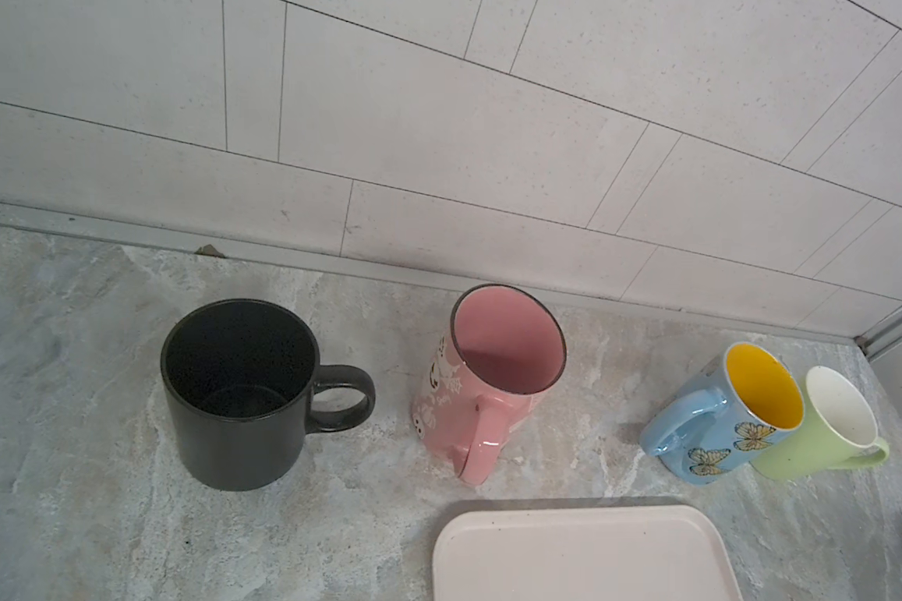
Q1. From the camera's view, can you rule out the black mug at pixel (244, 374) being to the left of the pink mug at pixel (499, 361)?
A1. no

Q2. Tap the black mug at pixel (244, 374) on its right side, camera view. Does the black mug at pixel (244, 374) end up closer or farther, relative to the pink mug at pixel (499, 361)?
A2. farther

